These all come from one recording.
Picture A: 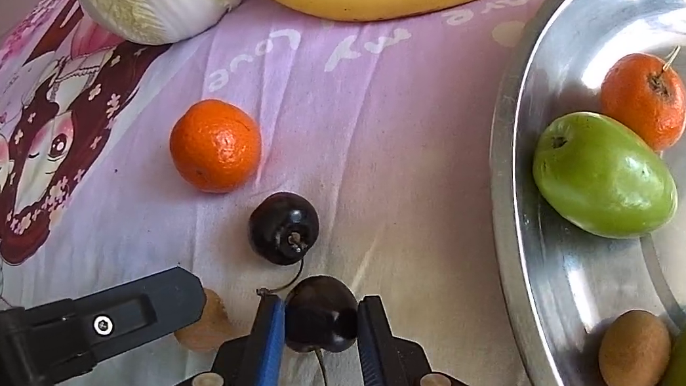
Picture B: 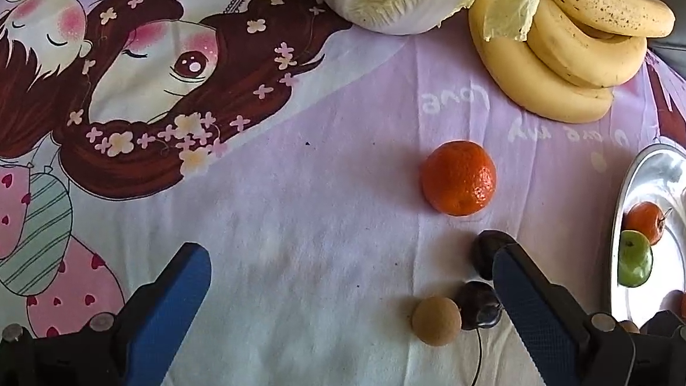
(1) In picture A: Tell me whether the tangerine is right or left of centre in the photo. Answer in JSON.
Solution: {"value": "left"}
